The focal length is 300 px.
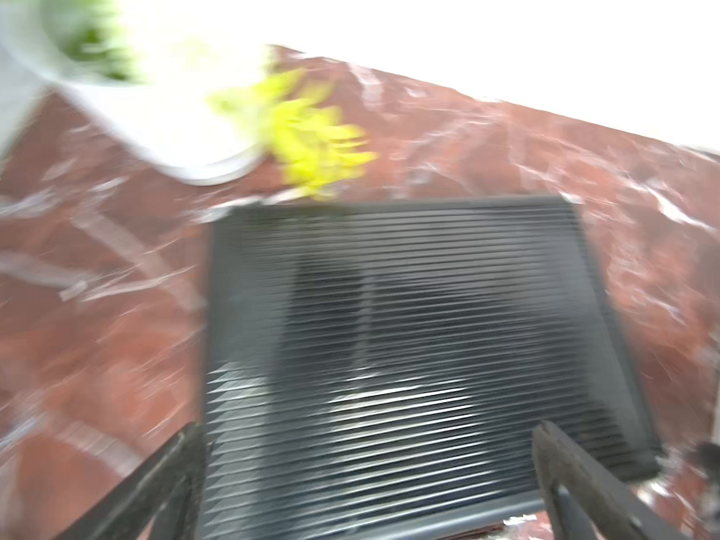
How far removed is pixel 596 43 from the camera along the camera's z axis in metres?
0.315

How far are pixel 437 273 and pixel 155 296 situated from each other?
223 millimetres

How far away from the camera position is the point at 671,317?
0.944 ft

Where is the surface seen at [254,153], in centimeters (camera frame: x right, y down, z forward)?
(-9.2, -9.6, 27.5)

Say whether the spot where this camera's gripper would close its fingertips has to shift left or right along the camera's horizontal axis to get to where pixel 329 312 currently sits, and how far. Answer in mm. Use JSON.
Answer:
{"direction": "left", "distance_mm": 27}

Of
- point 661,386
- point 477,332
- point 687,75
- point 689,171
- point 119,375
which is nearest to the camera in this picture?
point 477,332

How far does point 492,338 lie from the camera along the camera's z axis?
7.90 inches

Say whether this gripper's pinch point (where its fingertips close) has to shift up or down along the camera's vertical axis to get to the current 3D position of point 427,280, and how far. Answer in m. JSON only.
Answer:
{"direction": "up", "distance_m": 0.043}

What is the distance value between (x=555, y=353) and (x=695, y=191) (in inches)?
13.68

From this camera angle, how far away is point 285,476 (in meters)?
0.171

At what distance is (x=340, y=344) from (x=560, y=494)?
13.9 cm

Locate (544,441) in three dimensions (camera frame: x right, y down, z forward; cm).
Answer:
(5.0, 4.3, 7.8)

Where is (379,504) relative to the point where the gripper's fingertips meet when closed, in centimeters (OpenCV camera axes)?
(0.3, 7.2, 7.4)

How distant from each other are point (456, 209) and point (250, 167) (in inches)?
7.54

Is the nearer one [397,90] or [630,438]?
[630,438]

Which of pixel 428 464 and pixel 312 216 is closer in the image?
pixel 428 464

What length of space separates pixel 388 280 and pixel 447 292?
0.140 ft

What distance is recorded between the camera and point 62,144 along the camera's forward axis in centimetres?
29.2

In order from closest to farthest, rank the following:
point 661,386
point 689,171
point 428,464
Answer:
point 428,464 < point 661,386 < point 689,171

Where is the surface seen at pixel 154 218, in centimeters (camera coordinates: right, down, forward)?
(-17.6, -4.2, 27.8)

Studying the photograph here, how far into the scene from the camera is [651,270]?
303mm

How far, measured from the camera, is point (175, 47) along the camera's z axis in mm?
141

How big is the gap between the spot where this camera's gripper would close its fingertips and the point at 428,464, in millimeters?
105

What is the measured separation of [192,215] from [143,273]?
59 millimetres

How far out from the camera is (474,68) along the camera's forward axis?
0.366 metres

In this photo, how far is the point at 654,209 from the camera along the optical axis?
32.8 centimetres

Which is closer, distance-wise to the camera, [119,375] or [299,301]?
[299,301]
